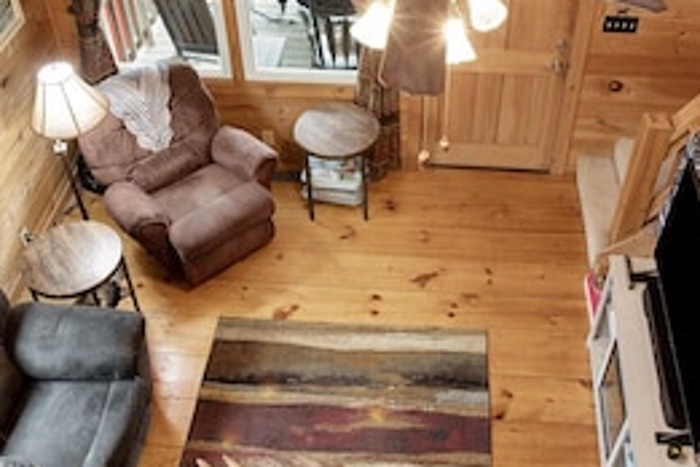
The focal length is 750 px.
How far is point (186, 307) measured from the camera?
165 inches

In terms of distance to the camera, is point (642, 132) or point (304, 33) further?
point (304, 33)

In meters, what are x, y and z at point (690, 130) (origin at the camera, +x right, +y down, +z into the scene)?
(1.56, -0.48, 3.31)

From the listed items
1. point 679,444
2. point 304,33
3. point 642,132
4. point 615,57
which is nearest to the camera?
point 679,444

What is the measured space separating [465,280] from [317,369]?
3.25ft

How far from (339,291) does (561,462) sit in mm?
1470

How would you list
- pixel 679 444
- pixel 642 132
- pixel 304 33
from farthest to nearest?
pixel 304 33, pixel 642 132, pixel 679 444

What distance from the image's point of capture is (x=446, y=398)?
3693 millimetres

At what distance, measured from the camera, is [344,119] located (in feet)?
14.8

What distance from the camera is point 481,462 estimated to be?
3459 mm

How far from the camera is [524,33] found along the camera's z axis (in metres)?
4.24

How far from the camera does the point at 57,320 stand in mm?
3491

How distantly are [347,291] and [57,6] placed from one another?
246 cm

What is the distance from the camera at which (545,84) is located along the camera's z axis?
4.47 metres

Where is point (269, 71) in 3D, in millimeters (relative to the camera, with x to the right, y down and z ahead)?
(-502, -1046, 4745)

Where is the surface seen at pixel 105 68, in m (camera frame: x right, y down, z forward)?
(-1.44, -1.00, 4.49)

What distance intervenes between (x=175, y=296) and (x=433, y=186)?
5.69ft

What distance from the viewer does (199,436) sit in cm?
362

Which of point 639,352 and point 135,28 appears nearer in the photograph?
point 639,352

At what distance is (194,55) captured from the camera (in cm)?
493

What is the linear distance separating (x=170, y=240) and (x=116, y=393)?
0.95 m

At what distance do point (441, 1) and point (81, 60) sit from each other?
11.9 ft

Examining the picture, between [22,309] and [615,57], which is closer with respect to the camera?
[22,309]
